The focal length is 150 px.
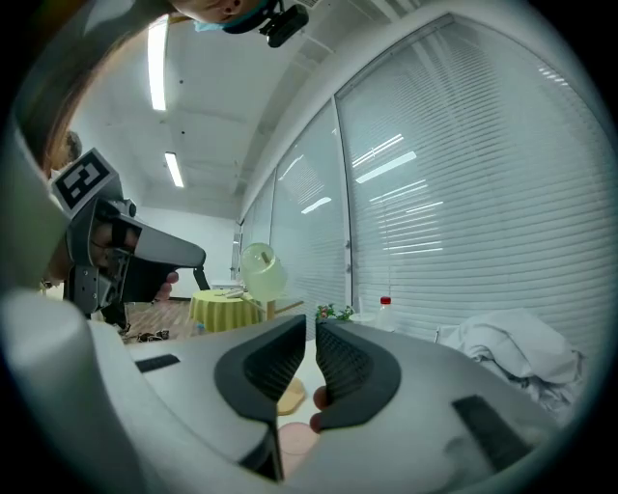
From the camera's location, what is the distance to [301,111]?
4.092 feet

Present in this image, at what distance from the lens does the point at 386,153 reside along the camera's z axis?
506 millimetres

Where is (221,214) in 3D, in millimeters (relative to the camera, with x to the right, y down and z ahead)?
(-2477, -779, 3593)

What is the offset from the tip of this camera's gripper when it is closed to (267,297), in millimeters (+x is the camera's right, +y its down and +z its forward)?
(-69, 41, 130)

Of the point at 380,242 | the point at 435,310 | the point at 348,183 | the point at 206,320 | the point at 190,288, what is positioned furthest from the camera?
the point at 190,288

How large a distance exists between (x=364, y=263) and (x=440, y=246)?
287 mm

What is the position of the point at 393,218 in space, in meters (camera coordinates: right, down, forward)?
(0.294, -0.088, 0.480)

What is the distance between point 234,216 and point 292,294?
11.838ft

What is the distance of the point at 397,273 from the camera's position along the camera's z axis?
45.0cm

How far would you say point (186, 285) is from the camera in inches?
113.93

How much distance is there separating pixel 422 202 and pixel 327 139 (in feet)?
2.516

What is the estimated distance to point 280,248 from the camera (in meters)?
1.280

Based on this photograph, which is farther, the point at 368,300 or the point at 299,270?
the point at 299,270

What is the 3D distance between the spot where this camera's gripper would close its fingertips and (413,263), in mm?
447

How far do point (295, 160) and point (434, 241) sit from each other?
1.252 meters

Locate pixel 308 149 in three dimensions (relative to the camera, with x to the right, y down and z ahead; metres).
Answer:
(-0.026, -0.757, 1.052)

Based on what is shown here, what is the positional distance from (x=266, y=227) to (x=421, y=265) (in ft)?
5.203

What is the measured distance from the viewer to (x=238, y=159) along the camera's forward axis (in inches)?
104.05

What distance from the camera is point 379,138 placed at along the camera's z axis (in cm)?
53.2

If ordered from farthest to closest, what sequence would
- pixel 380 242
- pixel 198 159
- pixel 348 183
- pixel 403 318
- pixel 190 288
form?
pixel 190 288
pixel 198 159
pixel 348 183
pixel 380 242
pixel 403 318

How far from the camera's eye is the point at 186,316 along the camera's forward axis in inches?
81.29

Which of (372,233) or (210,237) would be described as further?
(210,237)

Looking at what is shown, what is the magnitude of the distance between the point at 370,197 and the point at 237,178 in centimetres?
356.2

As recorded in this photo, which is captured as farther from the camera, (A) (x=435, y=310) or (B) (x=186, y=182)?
(B) (x=186, y=182)

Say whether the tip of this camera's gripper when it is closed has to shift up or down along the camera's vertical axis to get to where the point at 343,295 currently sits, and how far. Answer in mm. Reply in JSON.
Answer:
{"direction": "down", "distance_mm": 188}

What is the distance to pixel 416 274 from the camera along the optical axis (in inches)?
15.48

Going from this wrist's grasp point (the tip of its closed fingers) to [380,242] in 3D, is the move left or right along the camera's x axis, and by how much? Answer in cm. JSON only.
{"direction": "right", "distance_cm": 26.6}
